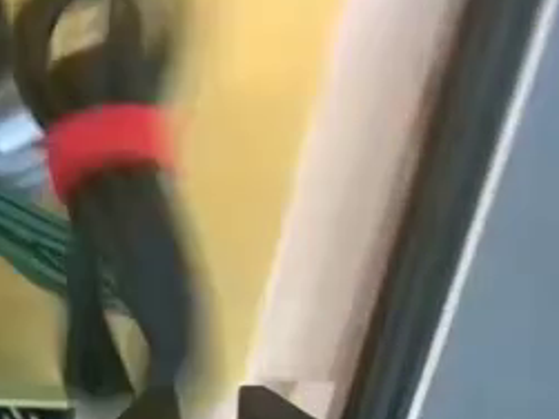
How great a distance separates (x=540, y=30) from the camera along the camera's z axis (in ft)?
1.020

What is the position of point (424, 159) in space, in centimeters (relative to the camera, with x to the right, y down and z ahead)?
(5.7, -1.9, 31.6)

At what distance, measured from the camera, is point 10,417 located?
0.780ft

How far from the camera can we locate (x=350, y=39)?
28.6cm

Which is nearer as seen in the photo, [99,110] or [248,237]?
[99,110]

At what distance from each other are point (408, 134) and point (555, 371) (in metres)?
1.495

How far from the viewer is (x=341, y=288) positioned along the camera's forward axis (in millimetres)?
314

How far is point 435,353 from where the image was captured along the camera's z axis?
340 millimetres

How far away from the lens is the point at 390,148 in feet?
1.007

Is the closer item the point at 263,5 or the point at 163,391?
the point at 163,391

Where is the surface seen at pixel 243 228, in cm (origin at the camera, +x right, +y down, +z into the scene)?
(-1.2, 0.6, 22.8)

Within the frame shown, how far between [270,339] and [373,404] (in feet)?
0.196

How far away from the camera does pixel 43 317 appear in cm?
23.7

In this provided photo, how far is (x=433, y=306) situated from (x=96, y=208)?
0.212m

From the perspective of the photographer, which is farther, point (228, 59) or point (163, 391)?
point (228, 59)

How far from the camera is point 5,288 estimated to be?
240 mm

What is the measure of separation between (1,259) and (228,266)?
0.080 meters
